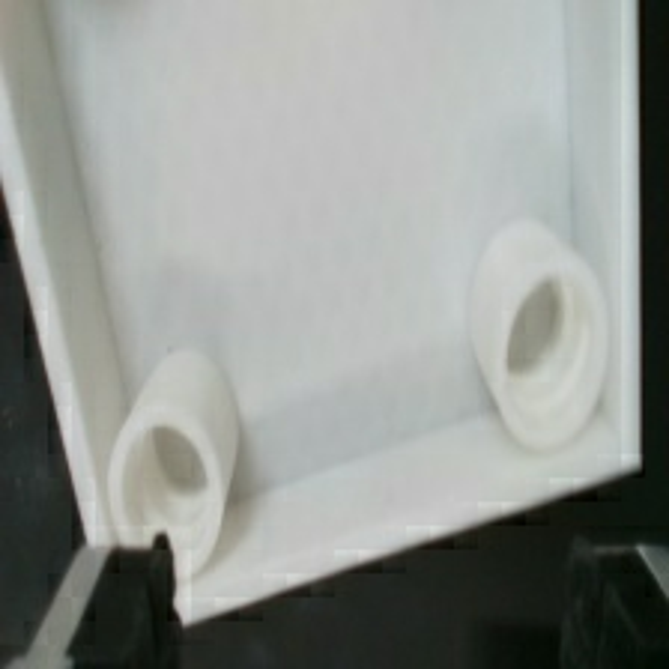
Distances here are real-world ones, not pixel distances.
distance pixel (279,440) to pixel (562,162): 10.7 cm
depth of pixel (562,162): 15.1 cm
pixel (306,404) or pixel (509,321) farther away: pixel (306,404)
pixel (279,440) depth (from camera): 16.5 cm
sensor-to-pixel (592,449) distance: 14.0 cm
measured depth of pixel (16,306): 15.6 cm
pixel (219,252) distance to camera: 15.3 cm
